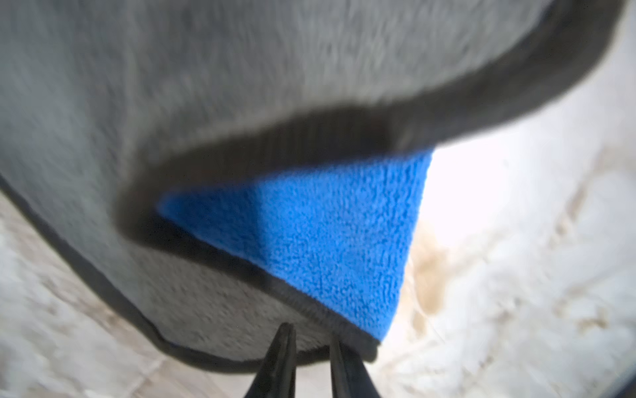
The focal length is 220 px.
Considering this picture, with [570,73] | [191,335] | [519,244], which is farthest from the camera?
[191,335]

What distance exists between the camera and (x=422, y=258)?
0.09 metres

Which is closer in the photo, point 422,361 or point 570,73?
point 570,73

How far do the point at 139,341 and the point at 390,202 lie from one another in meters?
0.13

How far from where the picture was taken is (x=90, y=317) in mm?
105

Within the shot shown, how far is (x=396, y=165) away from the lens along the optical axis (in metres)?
0.07

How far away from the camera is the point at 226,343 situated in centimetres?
10.4

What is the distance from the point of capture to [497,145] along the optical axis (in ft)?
0.23

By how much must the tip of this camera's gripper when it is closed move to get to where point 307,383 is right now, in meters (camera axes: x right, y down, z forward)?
(-0.004, 0.039, 0.022)

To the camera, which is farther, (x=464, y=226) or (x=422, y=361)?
(x=422, y=361)

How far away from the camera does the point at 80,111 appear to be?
0.07 m

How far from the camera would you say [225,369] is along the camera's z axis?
0.11 meters

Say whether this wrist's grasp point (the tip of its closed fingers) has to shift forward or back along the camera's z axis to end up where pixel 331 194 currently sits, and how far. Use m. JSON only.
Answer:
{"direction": "back", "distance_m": 0.021}

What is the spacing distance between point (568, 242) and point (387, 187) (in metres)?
0.07

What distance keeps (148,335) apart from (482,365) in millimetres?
162

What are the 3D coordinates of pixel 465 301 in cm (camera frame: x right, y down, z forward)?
(6.4, 3.9, 9.4)

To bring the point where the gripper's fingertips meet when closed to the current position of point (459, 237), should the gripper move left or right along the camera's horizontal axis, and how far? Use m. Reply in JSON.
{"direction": "right", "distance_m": 0.053}

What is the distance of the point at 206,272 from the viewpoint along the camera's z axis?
0.300 ft

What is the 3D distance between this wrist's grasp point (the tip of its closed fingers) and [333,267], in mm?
31

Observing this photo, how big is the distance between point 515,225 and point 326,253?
0.225 feet

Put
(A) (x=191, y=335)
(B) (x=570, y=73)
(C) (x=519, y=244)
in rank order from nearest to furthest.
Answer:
(B) (x=570, y=73)
(C) (x=519, y=244)
(A) (x=191, y=335)

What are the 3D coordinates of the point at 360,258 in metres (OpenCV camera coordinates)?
(0.016, 0.019, 0.080)

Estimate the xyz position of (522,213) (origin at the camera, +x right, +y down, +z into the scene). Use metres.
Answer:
(0.073, 0.003, 0.078)

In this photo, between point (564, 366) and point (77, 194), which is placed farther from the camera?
point (564, 366)

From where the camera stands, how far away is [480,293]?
0.09 m

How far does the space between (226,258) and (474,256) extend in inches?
3.79

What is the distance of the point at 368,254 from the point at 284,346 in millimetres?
41
